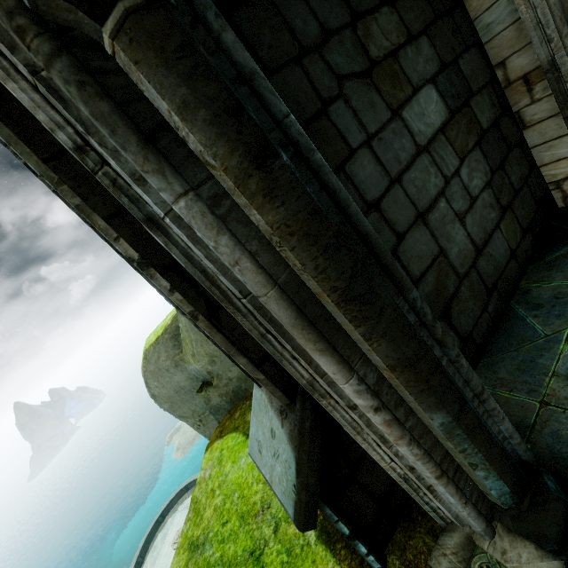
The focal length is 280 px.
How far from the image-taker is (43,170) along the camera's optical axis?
1.27 metres

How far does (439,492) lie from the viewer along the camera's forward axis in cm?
139

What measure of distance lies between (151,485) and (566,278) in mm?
99308

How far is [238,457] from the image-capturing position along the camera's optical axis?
9.93 feet

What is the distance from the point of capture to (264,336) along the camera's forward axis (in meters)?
1.22

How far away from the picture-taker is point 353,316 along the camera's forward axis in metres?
1.10

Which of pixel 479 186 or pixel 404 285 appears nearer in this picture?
pixel 404 285

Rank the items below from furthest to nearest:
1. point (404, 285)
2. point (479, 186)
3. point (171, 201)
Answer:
1. point (479, 186)
2. point (404, 285)
3. point (171, 201)

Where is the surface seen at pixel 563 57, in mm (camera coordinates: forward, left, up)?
(2480, -2438, 1980)

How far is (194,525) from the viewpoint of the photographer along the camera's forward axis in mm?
2834

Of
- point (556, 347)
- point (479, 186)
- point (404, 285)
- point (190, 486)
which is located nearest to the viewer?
point (404, 285)

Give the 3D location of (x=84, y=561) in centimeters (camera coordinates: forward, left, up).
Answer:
(7319, 5135, -7147)

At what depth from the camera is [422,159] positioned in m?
2.31

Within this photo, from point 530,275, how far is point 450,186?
1358mm

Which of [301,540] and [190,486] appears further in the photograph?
[190,486]

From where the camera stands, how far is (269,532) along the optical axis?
2.35 metres

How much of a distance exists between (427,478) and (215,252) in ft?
4.73

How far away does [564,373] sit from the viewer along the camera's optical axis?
2.04 meters

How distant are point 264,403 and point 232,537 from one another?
52.3 inches

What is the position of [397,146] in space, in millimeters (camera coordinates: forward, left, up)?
(2203, -878, 1064)

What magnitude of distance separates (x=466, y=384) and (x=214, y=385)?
340 cm

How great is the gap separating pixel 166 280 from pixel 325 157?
1.29 metres

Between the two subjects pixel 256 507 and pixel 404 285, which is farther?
pixel 256 507
